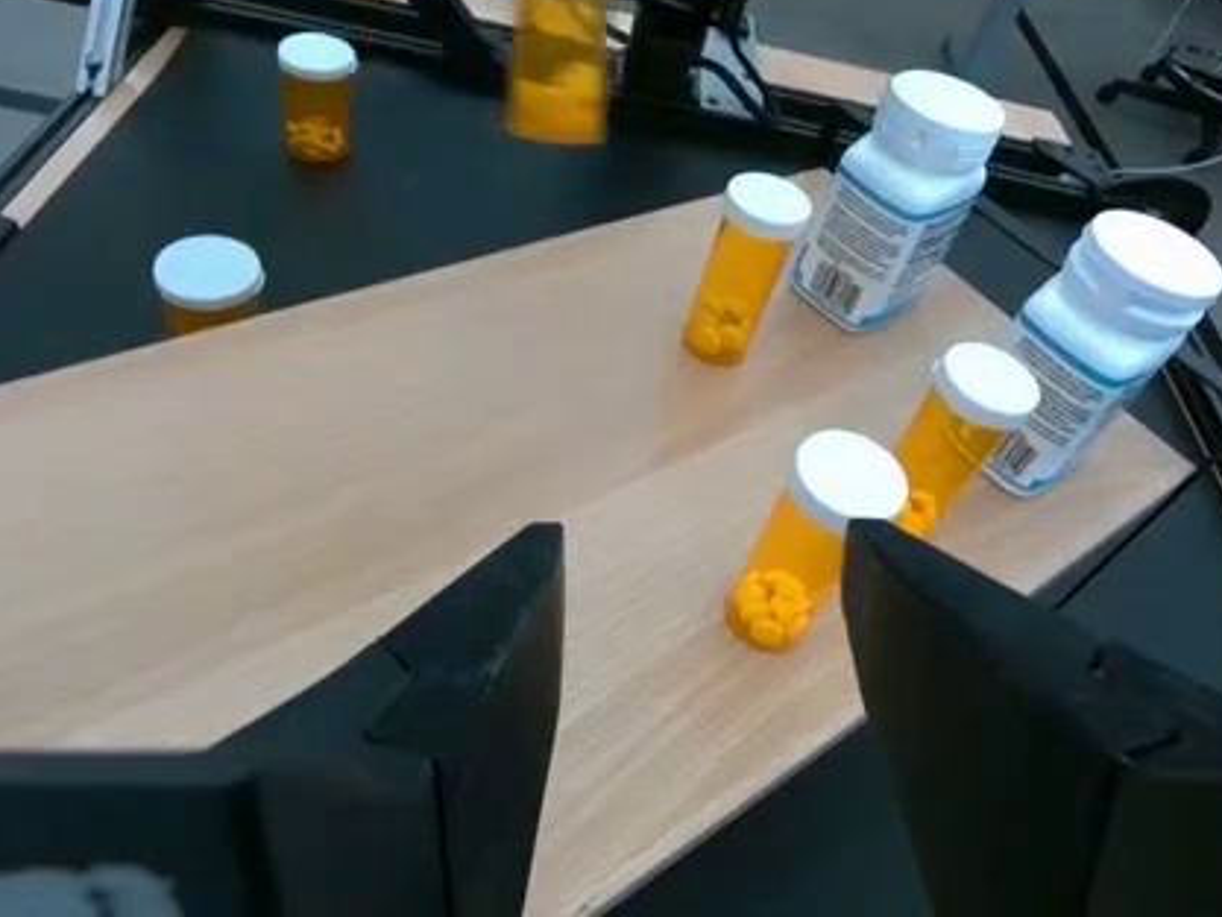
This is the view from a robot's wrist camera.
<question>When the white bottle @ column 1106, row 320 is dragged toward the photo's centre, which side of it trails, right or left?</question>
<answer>Right.</answer>
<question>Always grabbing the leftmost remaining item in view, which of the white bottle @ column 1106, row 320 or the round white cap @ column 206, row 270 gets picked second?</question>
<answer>The white bottle.</answer>
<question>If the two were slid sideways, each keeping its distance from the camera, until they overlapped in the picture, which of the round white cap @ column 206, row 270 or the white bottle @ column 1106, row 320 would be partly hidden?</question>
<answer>The round white cap.</answer>
